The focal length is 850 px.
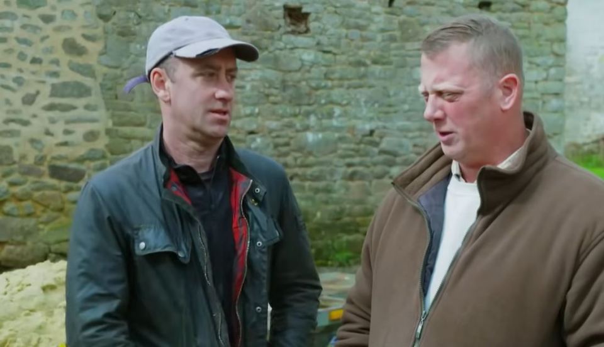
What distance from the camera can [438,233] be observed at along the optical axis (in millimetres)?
2039

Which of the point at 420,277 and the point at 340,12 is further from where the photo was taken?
the point at 340,12

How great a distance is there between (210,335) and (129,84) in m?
0.77

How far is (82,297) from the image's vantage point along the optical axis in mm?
2113

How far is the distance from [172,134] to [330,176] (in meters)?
5.81

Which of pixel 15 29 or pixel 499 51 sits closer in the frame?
pixel 499 51

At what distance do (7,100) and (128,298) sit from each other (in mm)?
4781

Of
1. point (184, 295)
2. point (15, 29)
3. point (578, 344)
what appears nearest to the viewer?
point (578, 344)

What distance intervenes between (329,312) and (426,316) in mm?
1968

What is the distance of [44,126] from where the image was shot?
6621 mm

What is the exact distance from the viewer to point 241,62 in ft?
24.4

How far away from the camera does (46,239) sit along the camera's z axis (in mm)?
6641

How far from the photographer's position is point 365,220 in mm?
8227

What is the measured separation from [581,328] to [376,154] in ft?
21.4

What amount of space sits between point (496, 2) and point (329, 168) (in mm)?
2462

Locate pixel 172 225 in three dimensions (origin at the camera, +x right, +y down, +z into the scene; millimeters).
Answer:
(-332, 133, 2172)

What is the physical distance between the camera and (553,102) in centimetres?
897

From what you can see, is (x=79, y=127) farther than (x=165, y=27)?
Yes

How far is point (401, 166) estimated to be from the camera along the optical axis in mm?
8352

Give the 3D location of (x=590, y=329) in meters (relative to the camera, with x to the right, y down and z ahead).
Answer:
(0.60, 0.32, 1.75)

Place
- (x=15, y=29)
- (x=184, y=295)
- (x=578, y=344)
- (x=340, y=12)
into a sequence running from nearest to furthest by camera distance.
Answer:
(x=578, y=344) < (x=184, y=295) < (x=15, y=29) < (x=340, y=12)

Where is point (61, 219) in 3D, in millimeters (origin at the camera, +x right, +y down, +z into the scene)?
(-1904, 367, 6719)

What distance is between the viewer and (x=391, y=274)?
210 cm
